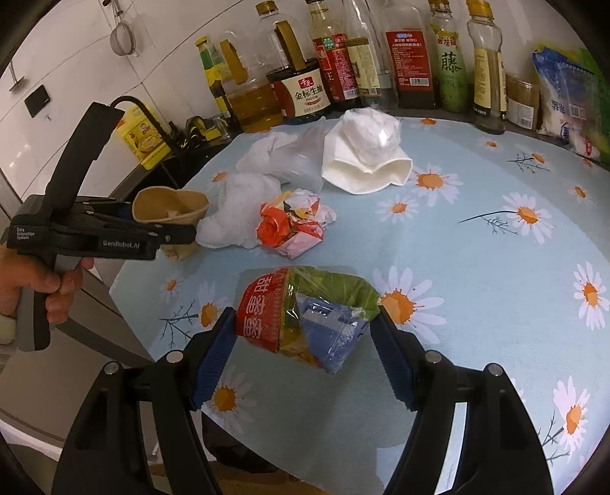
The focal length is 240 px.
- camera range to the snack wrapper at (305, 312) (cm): 10
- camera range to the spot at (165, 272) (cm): 24
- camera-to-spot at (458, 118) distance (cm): 25
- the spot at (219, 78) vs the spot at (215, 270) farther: spot at (219, 78)
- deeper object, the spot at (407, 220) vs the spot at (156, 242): spot at (407, 220)
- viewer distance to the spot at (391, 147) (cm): 17
